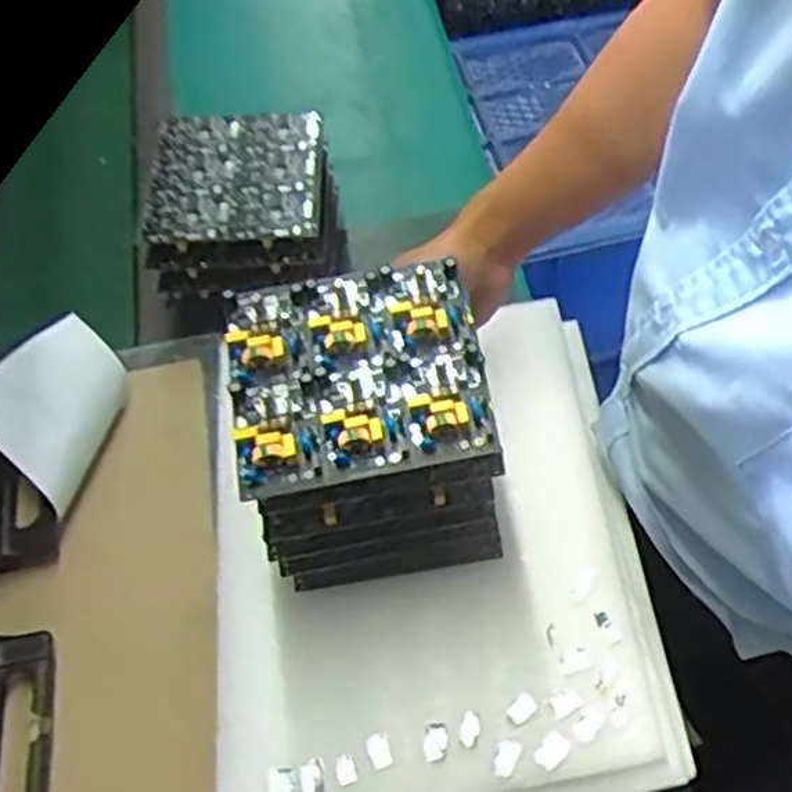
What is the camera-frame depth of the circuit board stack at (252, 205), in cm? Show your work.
Edge pixels: (142, 206), (337, 206)
Physical span across the line of sight ≈ 15.9 cm
Span in pixels = 337 − 142 = 195 px
Focal length ≈ 870 px
Depth = focal length × physical span ÷ span in pixels = 870 × 15.9 ÷ 195 = 70.9 cm
